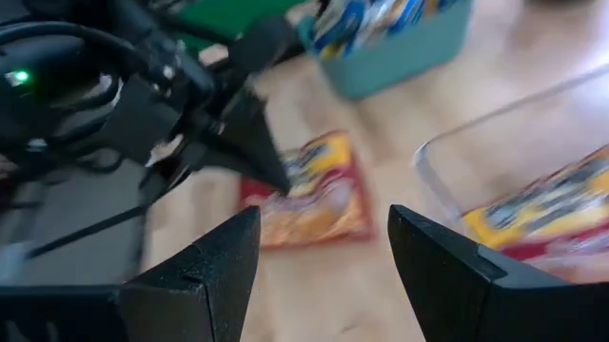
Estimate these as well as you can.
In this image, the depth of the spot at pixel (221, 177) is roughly 16 inches.
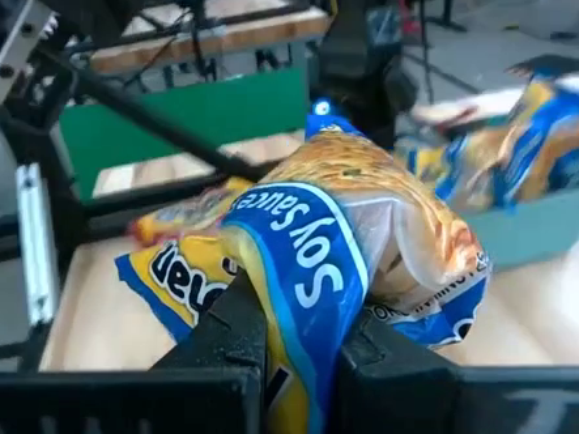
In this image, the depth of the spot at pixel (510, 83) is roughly 109 inches.
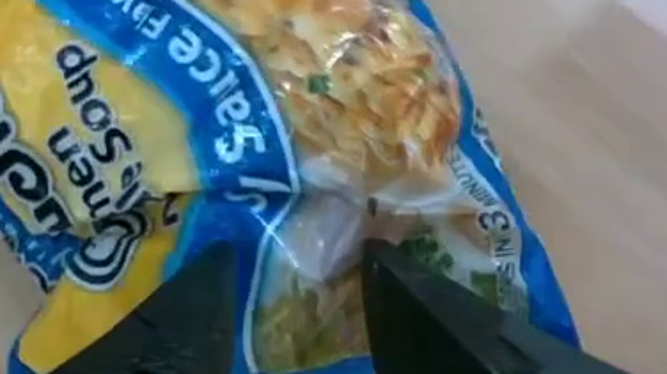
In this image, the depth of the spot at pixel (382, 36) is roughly 5 inches.
